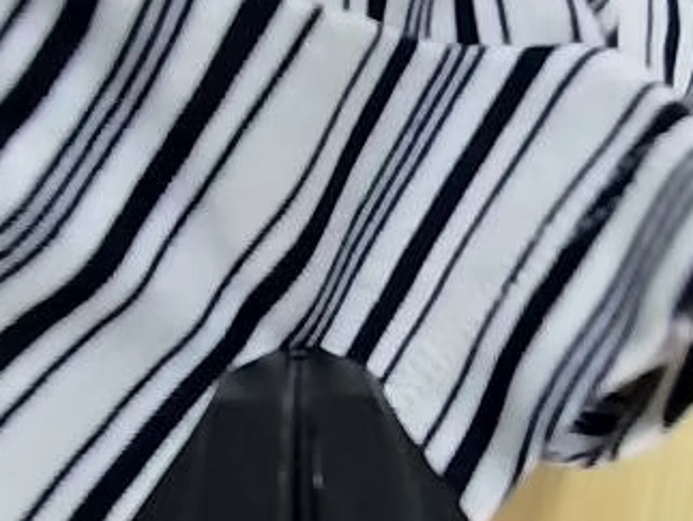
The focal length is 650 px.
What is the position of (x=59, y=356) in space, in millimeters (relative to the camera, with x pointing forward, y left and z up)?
(90, 42, -14)

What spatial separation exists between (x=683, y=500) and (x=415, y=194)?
0.11 metres

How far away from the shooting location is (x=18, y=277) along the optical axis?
0.09m

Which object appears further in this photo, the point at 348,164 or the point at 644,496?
the point at 644,496

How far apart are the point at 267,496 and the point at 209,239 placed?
0.05 m

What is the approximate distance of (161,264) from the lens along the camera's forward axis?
9.7cm

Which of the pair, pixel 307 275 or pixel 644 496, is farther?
pixel 644 496

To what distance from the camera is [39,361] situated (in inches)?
3.50

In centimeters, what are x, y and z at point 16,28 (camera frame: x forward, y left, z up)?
(8.6, 4.5, 3.2)

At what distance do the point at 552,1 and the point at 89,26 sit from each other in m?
0.08

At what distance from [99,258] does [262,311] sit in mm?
26

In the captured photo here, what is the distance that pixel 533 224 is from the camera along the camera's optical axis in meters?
0.11

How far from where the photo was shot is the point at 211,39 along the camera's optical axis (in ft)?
0.32

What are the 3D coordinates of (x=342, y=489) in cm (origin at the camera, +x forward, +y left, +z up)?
(6.2, 0.0, -2.2)

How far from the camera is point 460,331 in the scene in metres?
0.11

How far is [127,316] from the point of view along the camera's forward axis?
0.306 feet

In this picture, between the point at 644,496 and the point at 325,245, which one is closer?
the point at 325,245

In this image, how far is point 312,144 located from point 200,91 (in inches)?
0.76

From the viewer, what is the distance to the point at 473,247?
0.358 feet

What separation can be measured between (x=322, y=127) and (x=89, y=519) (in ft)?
0.23

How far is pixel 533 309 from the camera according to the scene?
4.33 inches
